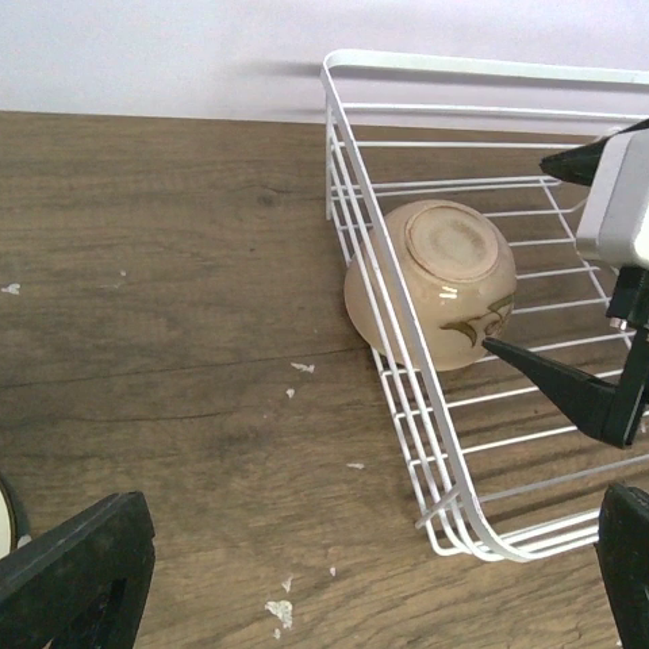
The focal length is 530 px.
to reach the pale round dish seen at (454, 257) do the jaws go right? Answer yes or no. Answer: yes
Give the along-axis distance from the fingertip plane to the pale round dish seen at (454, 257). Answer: ~23.4 centimeters
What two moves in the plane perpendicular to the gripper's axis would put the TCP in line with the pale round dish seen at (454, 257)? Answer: right by 4.9 centimeters and down by 2.3 centimeters
